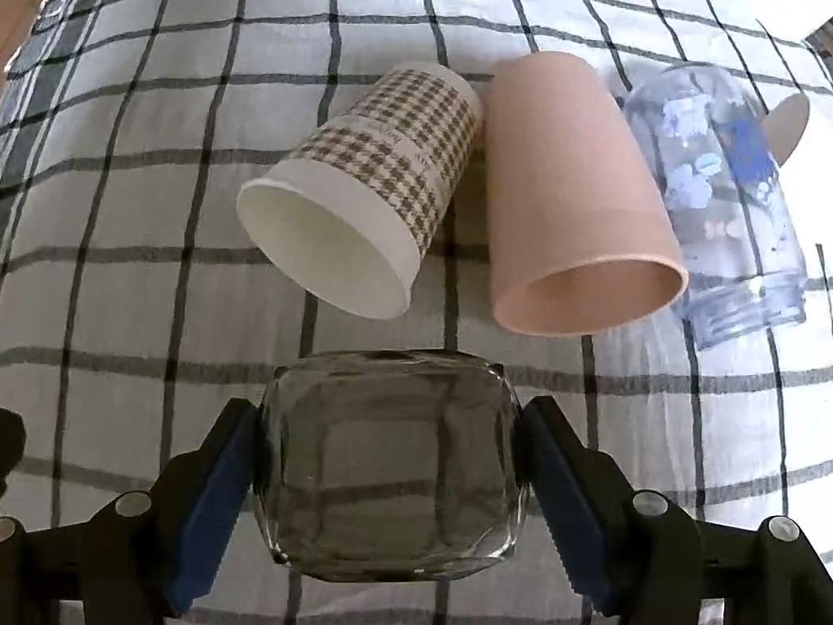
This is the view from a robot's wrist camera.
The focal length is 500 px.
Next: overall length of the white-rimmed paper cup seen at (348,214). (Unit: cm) ~10.1 centimetres.
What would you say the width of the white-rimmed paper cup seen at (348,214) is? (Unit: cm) ~5.7 centimetres.
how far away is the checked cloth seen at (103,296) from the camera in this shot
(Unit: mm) ~208 millimetres.
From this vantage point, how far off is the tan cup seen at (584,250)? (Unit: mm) ~142 millimetres.
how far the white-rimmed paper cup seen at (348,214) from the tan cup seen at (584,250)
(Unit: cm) ~7.2 centimetres.
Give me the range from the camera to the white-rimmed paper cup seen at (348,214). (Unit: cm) ~14.6 centimetres.
